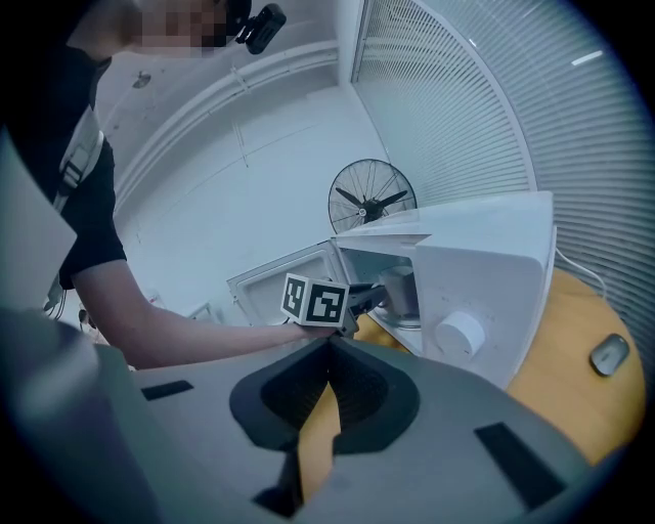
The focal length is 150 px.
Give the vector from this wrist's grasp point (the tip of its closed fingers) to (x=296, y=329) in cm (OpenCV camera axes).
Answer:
(-4.0, 4.5, 10.5)

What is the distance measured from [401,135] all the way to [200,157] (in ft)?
7.34

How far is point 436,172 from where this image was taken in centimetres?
74.5

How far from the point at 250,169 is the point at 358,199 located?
1.23m

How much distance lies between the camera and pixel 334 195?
1295 mm

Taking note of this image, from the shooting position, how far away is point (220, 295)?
5.639ft

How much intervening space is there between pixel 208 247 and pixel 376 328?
2.03 m

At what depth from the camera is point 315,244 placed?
0.44 m

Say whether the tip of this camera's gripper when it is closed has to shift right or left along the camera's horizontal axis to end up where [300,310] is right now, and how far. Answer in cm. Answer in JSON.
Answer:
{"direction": "left", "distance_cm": 3.0}

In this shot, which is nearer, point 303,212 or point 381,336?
point 381,336

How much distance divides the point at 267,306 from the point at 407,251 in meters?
0.43

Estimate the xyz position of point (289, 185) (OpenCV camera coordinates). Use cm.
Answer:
(-40.7, -77.8, 147.5)

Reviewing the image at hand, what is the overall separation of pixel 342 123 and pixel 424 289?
1.91m

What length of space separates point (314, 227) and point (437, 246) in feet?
4.93

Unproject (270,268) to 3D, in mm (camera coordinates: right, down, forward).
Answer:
(-170, 21, 437)

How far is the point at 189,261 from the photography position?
1644mm

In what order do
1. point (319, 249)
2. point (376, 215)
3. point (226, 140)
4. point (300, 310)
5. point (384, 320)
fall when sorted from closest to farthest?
point (300, 310) → point (384, 320) → point (319, 249) → point (376, 215) → point (226, 140)

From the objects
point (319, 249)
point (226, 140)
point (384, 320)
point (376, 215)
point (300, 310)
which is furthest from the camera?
point (226, 140)

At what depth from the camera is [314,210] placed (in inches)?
59.82

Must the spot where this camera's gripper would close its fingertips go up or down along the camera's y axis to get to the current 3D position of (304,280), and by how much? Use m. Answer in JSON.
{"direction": "up", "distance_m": 0.027}

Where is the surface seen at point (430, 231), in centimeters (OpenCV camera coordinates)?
(10.6, -3.1, 14.3)

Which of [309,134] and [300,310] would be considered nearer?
[300,310]

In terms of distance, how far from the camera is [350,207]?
124.6 cm

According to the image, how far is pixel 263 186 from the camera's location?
4.850 ft

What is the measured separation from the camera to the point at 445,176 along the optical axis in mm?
688

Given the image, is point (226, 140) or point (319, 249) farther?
point (226, 140)

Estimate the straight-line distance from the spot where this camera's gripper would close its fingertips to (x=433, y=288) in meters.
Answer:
0.10
